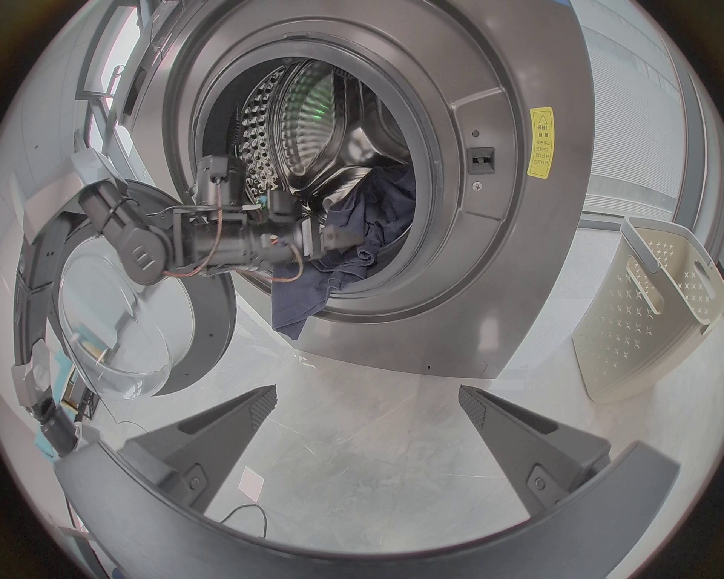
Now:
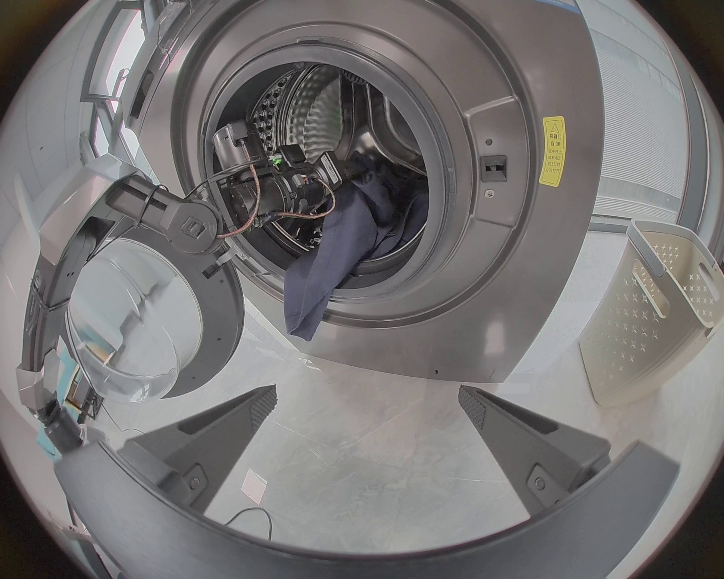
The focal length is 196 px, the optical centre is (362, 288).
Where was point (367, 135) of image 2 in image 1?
[359, 130]
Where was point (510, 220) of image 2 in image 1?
[498, 213]
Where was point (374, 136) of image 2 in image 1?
[366, 132]
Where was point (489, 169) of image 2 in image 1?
[476, 161]
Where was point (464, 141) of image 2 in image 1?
[450, 133]
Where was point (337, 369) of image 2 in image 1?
[330, 365]
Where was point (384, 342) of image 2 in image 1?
[376, 338]
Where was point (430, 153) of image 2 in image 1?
[416, 145]
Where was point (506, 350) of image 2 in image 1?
[500, 346]
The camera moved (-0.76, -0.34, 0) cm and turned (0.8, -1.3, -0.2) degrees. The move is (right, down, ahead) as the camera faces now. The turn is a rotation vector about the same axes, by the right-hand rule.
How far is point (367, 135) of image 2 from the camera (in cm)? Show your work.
Match in image 1: (359, 130)
Lens distortion: too large to triangulate
Depth by eye ~ 34.4 cm
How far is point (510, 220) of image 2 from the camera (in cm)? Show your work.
Match in image 1: (498, 213)
Lens distortion: too large to triangulate
Depth by eye ~ 14.2 cm
